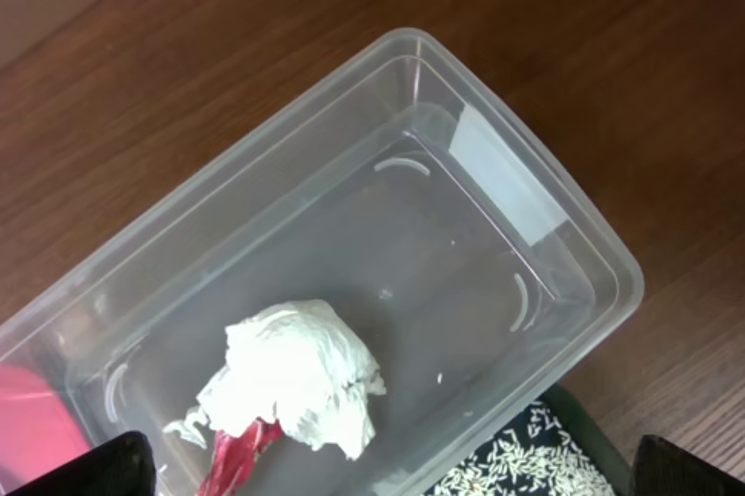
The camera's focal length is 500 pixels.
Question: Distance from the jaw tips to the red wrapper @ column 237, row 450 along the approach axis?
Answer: Roughly 15.7 cm ahead of the tips.

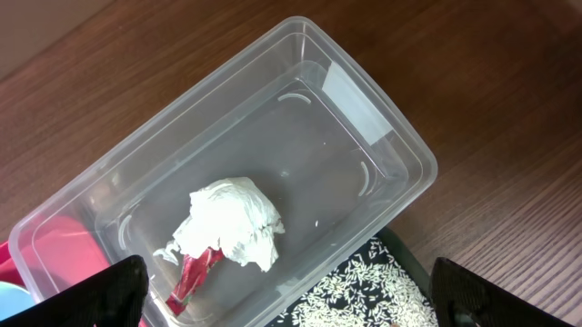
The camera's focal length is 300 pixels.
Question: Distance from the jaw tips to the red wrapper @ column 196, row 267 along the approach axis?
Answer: Roughly 15.6 cm ahead of the tips.

